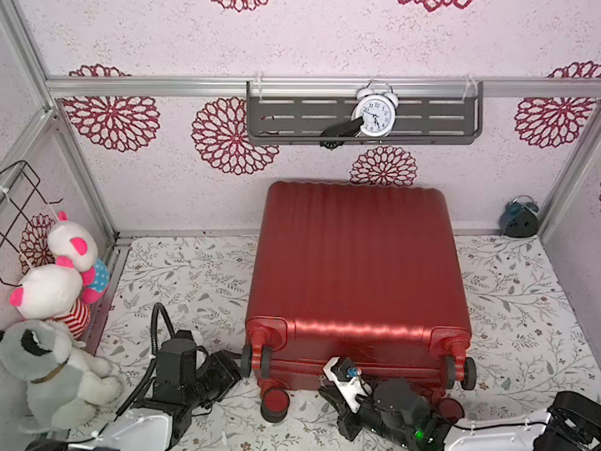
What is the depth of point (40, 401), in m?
0.858
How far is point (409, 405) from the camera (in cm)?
66.3
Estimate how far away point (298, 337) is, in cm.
77.0
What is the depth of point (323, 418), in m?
0.914
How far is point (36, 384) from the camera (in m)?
0.845
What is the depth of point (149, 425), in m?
0.600
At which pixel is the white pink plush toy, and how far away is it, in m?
(74, 246), 0.935 m
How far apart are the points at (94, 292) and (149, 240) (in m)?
0.231
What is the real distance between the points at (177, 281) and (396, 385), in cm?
66.1
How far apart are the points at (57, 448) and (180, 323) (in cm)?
58.6
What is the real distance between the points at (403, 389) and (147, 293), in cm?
70.1
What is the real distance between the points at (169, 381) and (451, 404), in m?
0.533
